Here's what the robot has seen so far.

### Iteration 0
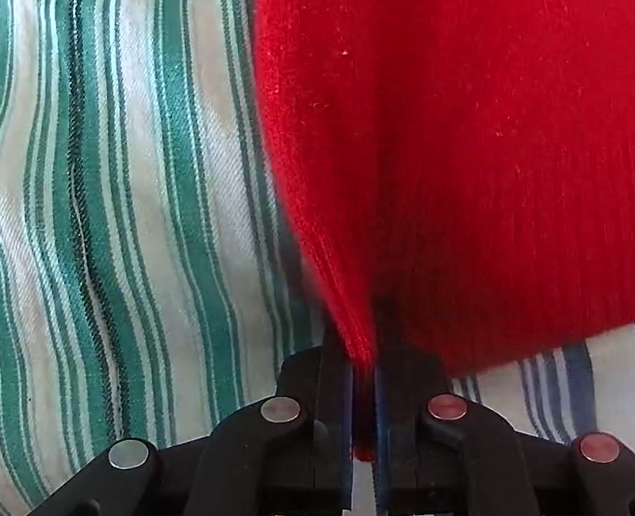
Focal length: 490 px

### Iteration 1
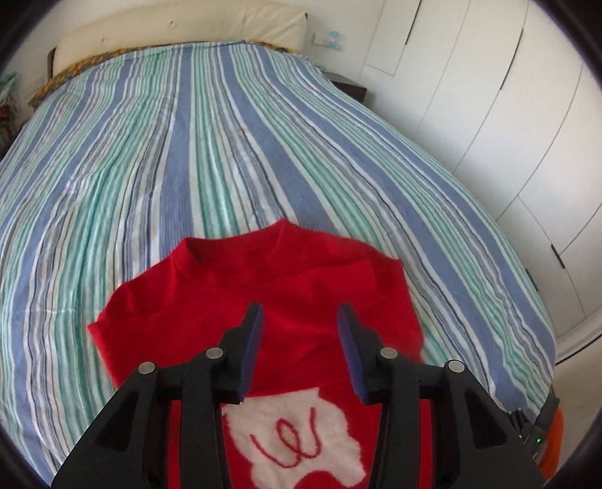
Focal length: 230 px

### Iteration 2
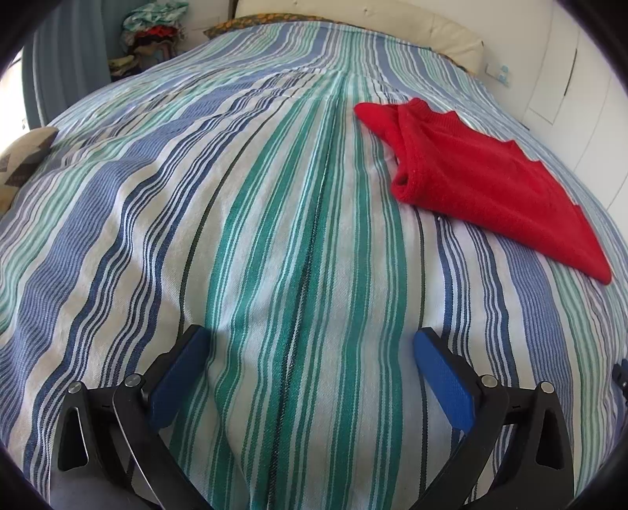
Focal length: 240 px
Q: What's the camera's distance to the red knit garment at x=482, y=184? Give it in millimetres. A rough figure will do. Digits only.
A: 161
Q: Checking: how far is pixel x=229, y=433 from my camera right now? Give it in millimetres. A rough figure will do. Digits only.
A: 66
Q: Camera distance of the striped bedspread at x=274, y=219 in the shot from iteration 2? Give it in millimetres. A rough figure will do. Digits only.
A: 120
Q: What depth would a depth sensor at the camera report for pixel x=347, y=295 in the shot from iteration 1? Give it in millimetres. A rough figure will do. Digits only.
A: 256
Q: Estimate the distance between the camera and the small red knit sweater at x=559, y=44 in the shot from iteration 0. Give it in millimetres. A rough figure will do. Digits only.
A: 103
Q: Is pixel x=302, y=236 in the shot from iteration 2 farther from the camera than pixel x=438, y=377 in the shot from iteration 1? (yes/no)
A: Yes.
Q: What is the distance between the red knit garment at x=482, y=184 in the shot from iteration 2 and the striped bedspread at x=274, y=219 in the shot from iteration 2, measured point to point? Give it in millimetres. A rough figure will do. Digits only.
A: 178
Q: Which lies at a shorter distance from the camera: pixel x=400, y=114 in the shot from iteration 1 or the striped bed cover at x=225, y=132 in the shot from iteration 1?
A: striped bed cover at x=225, y=132 in the shot from iteration 1
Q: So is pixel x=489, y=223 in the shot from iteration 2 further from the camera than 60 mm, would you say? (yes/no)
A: Yes.
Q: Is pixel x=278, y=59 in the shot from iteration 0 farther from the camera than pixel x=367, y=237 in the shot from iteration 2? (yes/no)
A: No.
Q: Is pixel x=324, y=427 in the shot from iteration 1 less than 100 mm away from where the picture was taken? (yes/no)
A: No.
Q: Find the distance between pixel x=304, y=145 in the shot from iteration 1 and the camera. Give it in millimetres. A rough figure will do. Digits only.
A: 468
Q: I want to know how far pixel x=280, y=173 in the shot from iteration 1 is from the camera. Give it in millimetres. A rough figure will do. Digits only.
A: 382
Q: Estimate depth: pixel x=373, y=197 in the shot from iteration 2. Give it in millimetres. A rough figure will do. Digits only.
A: 139
